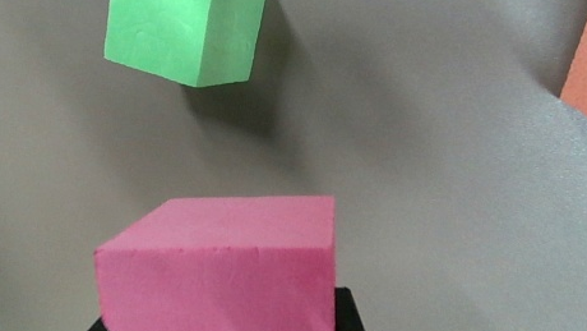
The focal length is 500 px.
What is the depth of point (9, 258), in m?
0.40
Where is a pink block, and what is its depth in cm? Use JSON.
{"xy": [217, 285], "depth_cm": 11.6}
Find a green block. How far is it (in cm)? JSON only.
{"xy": [183, 13], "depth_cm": 23.6}
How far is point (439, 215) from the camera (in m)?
0.26
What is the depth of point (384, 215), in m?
0.27
